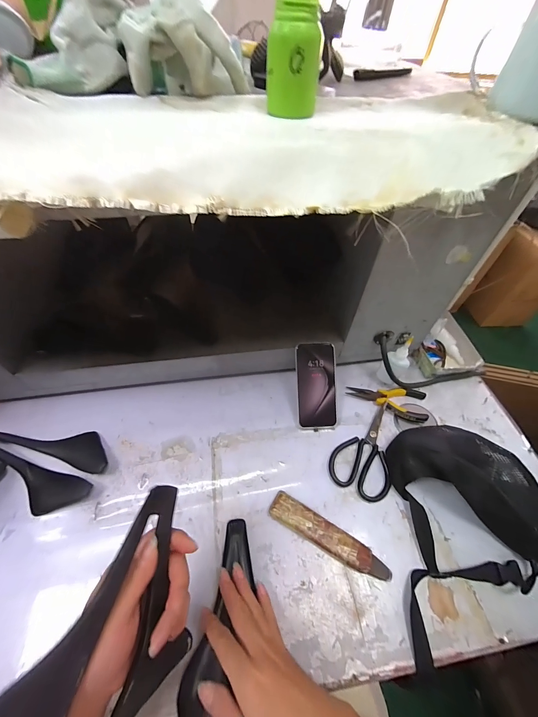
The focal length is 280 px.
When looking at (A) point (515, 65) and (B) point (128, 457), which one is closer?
(A) point (515, 65)

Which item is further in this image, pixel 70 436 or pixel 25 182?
pixel 70 436

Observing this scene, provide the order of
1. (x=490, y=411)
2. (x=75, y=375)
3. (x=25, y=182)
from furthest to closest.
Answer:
(x=490, y=411), (x=75, y=375), (x=25, y=182)

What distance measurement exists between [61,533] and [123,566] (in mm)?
275

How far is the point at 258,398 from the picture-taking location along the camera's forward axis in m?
0.576

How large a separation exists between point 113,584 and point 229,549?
202 millimetres

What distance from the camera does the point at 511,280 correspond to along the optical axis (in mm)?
1610

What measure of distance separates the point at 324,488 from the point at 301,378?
195mm

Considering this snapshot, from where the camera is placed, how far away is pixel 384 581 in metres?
0.396

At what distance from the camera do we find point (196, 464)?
1.627 ft

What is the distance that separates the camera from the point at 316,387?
21.01 inches

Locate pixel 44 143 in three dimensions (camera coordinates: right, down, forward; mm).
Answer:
(-188, -180, 234)

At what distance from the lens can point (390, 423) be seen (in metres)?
0.549

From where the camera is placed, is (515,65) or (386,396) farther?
(386,396)

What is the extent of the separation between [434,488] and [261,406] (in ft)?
1.092

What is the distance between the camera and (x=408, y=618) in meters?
0.370

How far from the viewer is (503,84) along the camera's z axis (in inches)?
12.01

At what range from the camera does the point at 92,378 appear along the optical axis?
517 millimetres

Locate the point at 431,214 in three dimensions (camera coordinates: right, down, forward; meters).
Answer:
(0.206, -0.183, 0.354)

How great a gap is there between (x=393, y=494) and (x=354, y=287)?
35.7cm

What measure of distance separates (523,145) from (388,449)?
0.437m

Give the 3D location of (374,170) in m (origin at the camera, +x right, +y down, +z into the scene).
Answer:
(0.097, -0.174, 0.258)

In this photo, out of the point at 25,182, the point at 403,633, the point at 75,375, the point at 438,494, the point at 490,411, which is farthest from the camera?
the point at 490,411
